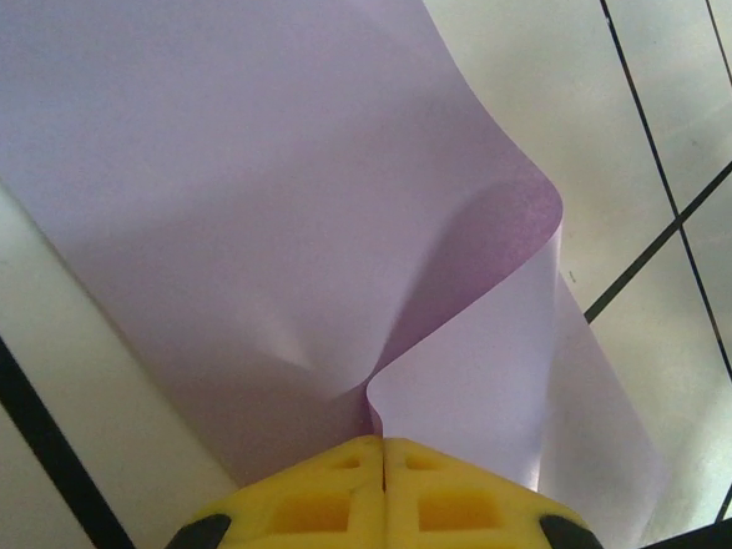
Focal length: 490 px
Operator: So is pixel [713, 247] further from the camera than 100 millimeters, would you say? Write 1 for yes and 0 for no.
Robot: 1
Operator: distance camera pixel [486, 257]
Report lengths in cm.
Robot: 12.2 centimeters
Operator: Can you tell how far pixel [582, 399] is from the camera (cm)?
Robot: 13.8 centimeters
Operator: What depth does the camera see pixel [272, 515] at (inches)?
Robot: 2.6 inches
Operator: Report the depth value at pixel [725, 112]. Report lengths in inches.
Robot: 8.9 inches
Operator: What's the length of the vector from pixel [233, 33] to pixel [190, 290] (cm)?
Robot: 4.8 centimeters
